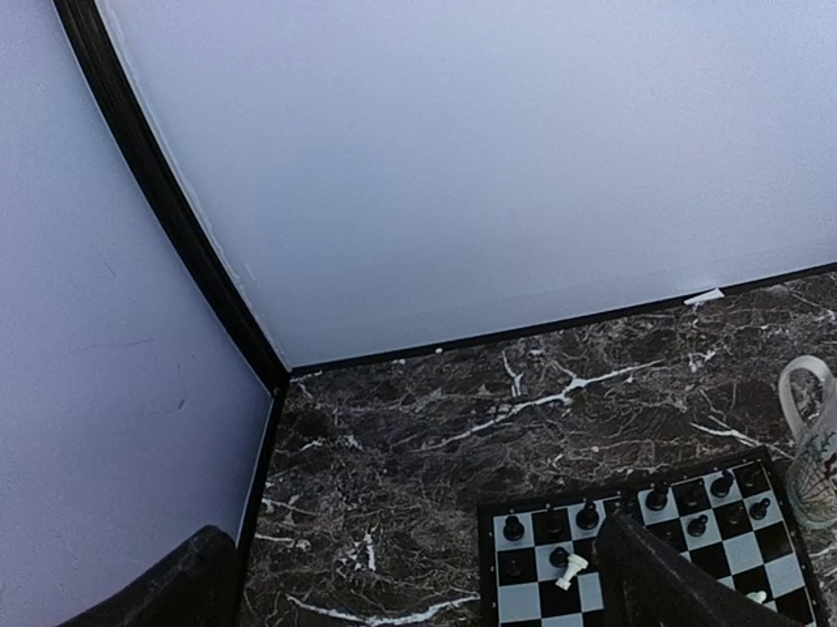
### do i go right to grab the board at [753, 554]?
yes

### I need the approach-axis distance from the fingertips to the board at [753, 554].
9.0 centimeters

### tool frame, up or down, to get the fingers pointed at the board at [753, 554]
down

